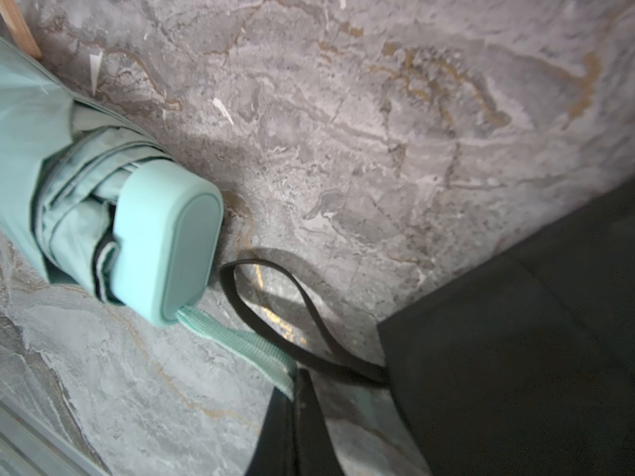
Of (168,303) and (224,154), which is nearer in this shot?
(168,303)

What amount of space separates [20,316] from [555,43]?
313 millimetres

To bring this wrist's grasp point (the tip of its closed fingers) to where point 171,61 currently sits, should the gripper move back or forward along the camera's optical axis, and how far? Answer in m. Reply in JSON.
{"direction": "forward", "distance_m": 0.018}

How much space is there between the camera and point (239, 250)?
111 mm

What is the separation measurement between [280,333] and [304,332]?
1.1 centimetres

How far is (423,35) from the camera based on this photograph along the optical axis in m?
0.083

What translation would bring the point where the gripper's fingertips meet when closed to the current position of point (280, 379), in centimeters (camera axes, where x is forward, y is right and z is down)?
(-1.1, -0.5, -0.8)

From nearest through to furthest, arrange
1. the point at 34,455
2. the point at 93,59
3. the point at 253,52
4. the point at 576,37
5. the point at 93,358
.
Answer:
the point at 576,37 → the point at 253,52 → the point at 93,59 → the point at 93,358 → the point at 34,455

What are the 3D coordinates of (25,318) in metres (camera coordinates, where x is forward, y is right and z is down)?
(0.175, -0.211, 0.055)

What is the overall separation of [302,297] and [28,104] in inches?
4.80

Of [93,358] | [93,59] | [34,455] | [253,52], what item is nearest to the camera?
[253,52]

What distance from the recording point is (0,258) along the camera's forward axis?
0.179 m

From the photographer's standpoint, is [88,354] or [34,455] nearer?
[88,354]

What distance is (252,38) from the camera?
0.100 metres

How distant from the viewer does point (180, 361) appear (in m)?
0.129

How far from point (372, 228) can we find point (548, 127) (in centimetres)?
5.2

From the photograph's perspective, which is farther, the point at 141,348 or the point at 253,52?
the point at 141,348

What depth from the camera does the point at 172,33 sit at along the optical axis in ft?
0.366

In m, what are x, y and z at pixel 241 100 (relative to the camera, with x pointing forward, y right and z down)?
(0.104, -0.031, -0.051)

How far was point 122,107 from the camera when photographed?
12.5 cm

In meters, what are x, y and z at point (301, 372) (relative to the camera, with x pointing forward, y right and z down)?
(0.090, -0.006, 0.042)

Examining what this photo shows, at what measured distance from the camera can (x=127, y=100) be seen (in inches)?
4.87

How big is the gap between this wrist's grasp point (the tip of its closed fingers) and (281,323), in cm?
2.3

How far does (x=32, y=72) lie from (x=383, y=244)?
5.98 inches

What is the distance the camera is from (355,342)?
10.0 cm

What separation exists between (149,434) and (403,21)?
0.213 m

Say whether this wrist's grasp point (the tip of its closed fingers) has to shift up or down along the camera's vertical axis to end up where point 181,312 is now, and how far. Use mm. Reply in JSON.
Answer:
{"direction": "up", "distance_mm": 25}
